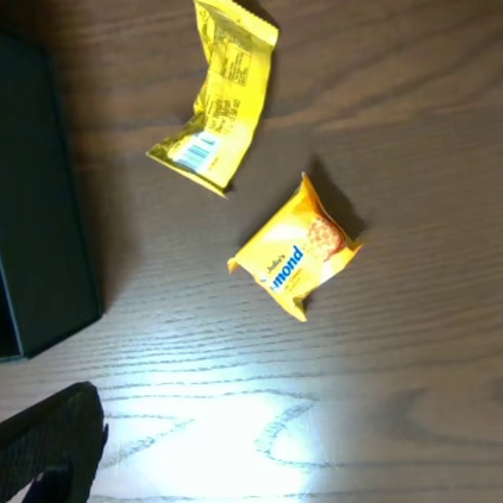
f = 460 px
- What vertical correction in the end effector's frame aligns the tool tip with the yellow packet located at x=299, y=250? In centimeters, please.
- 4.4cm down
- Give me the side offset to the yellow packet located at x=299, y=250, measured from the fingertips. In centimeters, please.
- 1.1cm left
